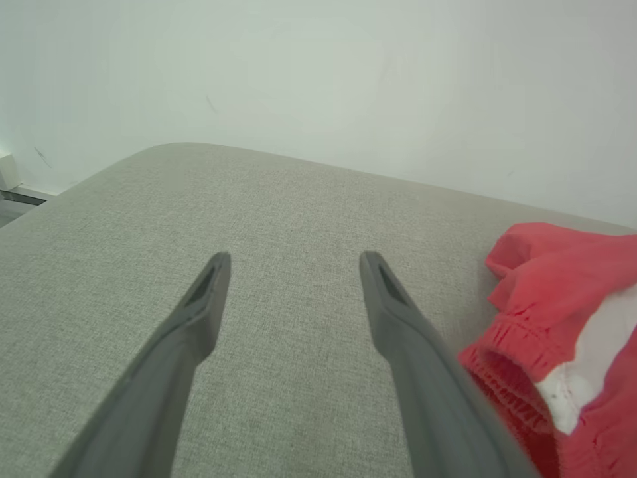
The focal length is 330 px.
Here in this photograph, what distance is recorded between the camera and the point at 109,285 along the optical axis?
22.2cm

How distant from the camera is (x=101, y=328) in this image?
195 millimetres

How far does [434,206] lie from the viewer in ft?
1.29

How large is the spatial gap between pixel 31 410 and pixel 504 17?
706mm

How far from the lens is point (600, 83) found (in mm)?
524

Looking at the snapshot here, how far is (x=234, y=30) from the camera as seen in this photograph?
21.81 inches

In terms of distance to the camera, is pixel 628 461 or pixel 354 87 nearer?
pixel 628 461

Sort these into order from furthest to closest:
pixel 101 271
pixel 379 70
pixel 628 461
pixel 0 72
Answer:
pixel 0 72 → pixel 379 70 → pixel 101 271 → pixel 628 461

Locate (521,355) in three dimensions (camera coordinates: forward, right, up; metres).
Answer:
(0.136, 0.085, -0.049)

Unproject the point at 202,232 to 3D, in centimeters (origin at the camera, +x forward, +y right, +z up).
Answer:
(28.2, -10.5, 0.7)

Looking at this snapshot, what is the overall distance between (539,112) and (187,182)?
57.4cm

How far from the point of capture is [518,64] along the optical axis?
20.76 inches

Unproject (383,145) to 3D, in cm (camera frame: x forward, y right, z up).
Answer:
(61.7, 12.1, 17.6)

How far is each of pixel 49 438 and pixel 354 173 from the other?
1.344 feet

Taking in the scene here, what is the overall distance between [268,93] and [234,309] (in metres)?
0.50

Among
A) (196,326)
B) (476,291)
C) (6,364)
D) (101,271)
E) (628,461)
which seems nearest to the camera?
(196,326)

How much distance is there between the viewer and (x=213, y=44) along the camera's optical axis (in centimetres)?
56.9

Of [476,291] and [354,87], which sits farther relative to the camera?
[354,87]

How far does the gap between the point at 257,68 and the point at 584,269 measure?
0.57 metres

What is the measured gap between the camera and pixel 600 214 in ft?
2.04

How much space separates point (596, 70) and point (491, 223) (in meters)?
0.37

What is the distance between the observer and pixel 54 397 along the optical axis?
16.1 centimetres
